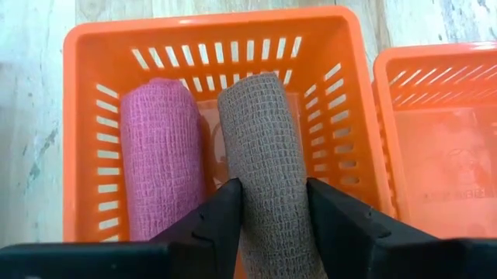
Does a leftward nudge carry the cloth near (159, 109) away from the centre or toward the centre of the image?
away from the centre
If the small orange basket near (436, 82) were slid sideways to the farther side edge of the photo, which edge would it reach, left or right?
left
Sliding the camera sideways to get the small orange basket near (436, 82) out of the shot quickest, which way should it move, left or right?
left
